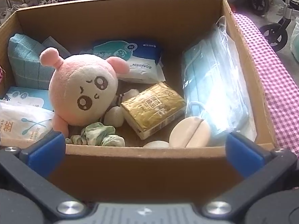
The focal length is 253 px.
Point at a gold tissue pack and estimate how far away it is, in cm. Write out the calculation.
Location: (152, 106)
Edges: (128, 123), (176, 92)
Span in pixels = sqrt((176 - 128)**2 + (123 - 92)**2) = 57 px
True span ~ 7.9 cm
Distance = focal length * true span / span in pixels = 253 * 7.9 / 57 = 35.1 cm
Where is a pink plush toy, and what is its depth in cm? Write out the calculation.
Location: (82, 91)
Edges: (74, 126), (85, 54)
Span in pixels = sqrt((85 - 74)**2 + (126 - 54)**2) = 73 px
True span ~ 9.8 cm
Distance = focal length * true span / span in pixels = 253 * 9.8 / 73 = 34.0 cm
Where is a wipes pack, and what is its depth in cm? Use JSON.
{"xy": [134, 57], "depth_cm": 39.1}
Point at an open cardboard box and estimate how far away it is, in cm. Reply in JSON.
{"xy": [127, 8], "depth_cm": 40.5}
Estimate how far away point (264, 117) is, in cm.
20.4
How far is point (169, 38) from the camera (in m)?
0.439
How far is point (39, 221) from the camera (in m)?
0.052
